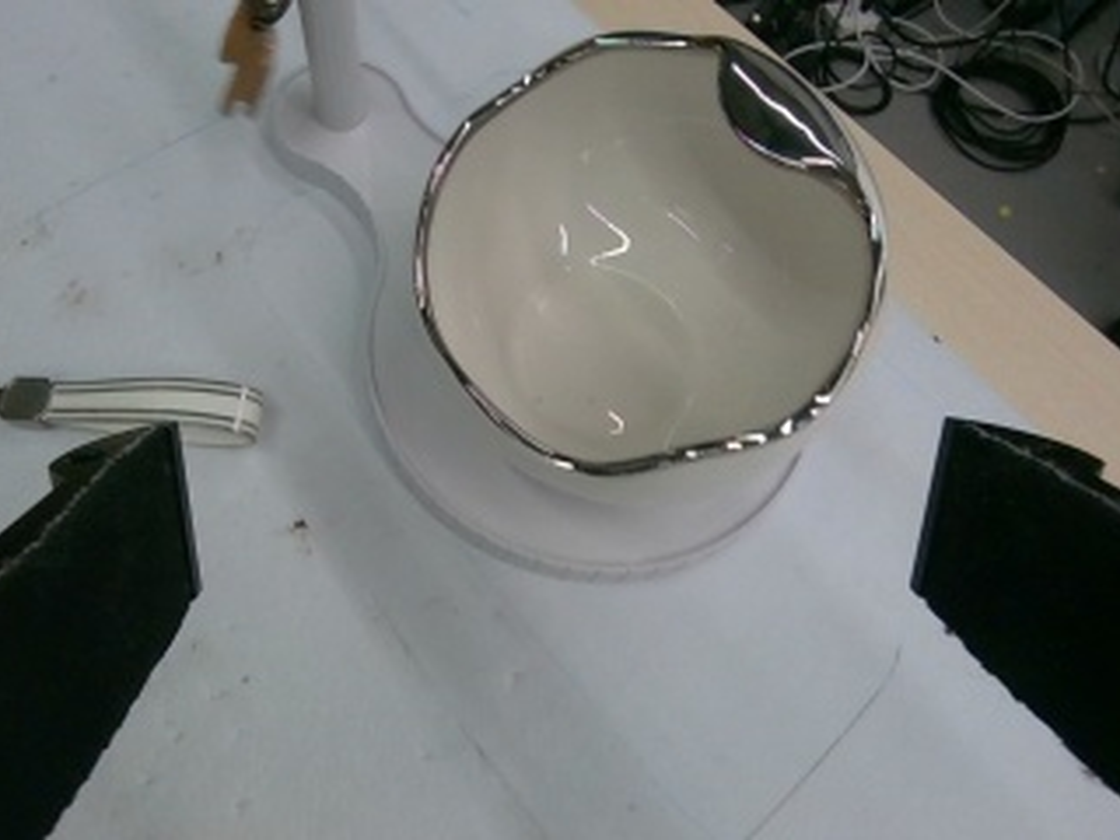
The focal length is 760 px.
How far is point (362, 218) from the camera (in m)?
0.305
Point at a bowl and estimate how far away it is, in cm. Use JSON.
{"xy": [649, 229], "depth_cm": 25.4}
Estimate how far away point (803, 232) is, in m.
0.201
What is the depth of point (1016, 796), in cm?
24.3
